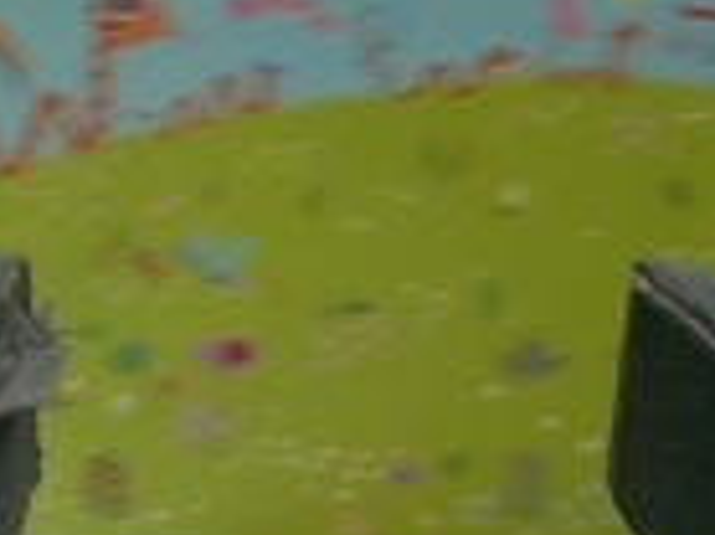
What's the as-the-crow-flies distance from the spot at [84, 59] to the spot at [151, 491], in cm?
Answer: 9.6 centimetres
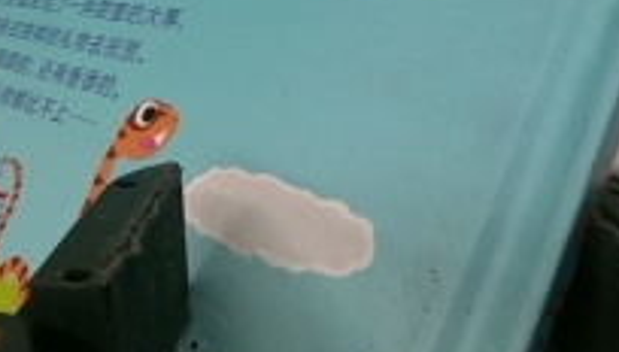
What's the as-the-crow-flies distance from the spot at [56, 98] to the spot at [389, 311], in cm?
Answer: 10.0 centimetres
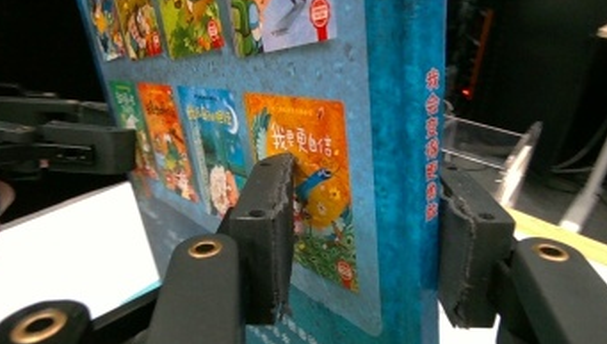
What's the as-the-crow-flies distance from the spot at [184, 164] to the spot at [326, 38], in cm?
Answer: 12.5 centimetres
